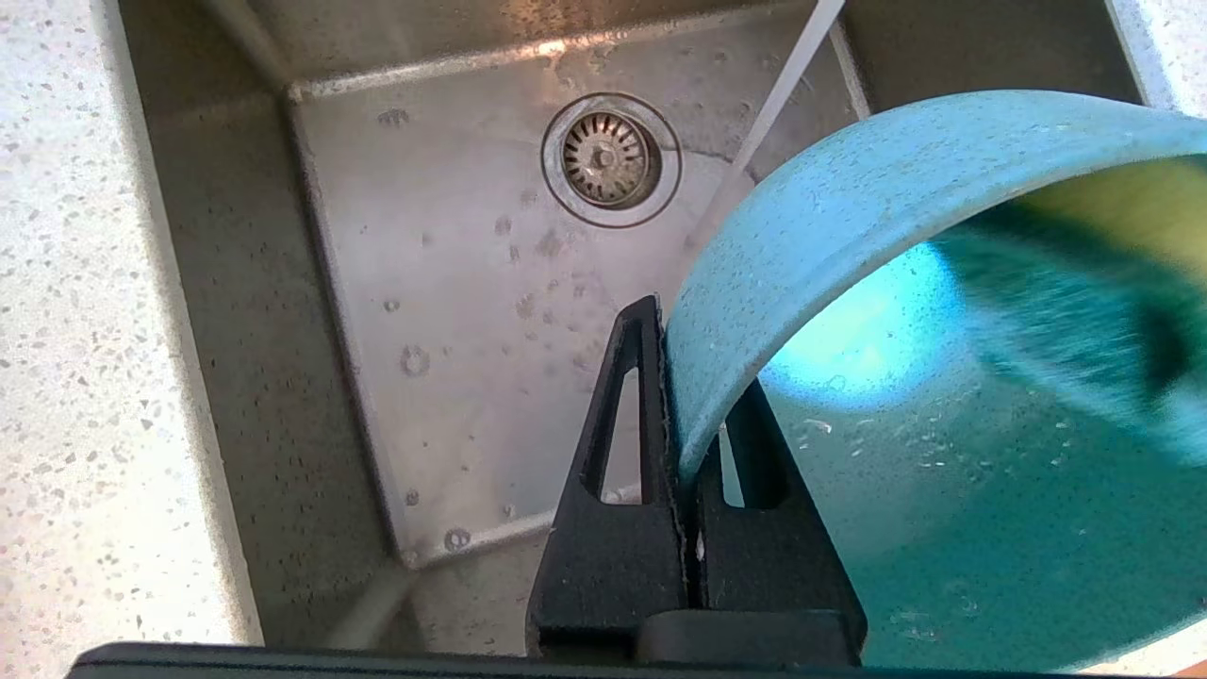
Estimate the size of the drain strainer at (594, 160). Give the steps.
Real size ≈ 11.7 cm
Opposite edges: (542, 160), (680, 160)
Size in the image = 680 − 542 = 138 px
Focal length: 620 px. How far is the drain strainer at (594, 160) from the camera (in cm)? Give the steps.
Depth = focal length × real size / size in the image = 620 × 11.7 / 138 = 52.6 cm
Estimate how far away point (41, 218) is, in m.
0.245
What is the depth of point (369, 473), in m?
0.443
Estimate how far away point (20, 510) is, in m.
0.233
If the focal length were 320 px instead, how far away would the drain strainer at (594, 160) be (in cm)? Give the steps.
Depth = focal length × real size / size in the image = 320 × 11.7 / 138 = 27.1 cm
